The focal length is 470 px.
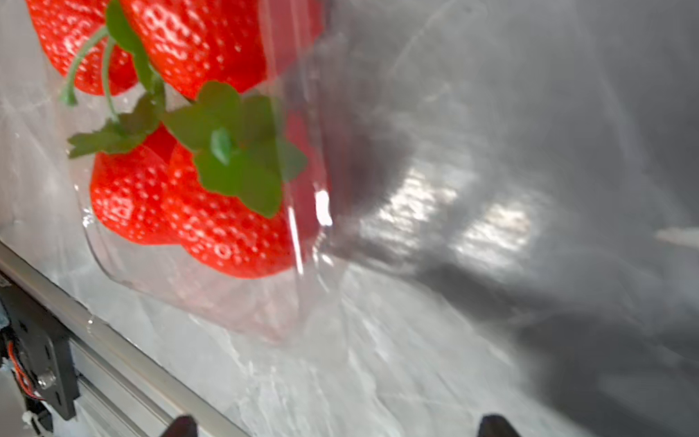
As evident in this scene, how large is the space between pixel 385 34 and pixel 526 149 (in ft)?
0.127

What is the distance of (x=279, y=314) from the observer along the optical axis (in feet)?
0.517

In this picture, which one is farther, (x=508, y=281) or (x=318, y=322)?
(x=318, y=322)

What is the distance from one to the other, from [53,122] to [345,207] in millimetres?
172

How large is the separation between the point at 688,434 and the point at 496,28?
8.1 cm

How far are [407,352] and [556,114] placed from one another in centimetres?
7.0

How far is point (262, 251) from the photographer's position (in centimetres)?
10.6

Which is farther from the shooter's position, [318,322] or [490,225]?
[318,322]

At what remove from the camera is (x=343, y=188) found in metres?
0.124

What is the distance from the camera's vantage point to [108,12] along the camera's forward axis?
105mm

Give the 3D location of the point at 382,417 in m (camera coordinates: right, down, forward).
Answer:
(0.009, 0.054, 0.143)

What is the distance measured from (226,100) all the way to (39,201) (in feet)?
0.721

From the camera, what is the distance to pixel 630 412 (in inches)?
3.88

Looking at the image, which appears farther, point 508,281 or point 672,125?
point 508,281

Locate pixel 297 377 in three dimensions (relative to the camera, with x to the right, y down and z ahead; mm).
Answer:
(-18, 50, 162)

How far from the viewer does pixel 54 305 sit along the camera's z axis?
11.44 inches

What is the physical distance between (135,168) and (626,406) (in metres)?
0.123

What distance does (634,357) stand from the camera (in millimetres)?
95

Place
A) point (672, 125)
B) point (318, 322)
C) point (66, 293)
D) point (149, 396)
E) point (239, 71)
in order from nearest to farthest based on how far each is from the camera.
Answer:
point (672, 125), point (239, 71), point (318, 322), point (149, 396), point (66, 293)

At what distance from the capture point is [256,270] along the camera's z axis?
10.9cm

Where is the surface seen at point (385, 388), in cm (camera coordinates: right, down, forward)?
(1.0, 4.5, 13.8)

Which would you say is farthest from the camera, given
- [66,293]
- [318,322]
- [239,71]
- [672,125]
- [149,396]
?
[66,293]

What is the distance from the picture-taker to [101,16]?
110mm
